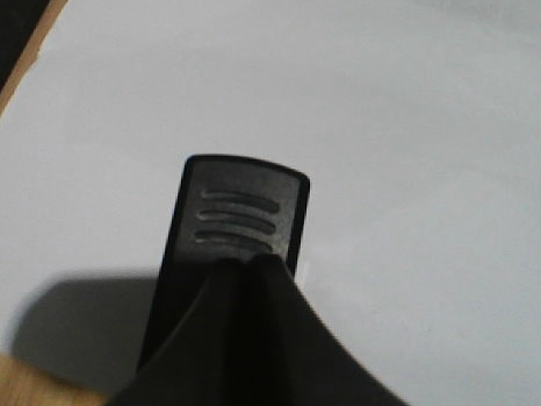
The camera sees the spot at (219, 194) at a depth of 13 cm.
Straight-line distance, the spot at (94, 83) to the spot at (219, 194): 11 cm.
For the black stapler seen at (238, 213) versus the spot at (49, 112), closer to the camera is the black stapler seen at (238, 213).
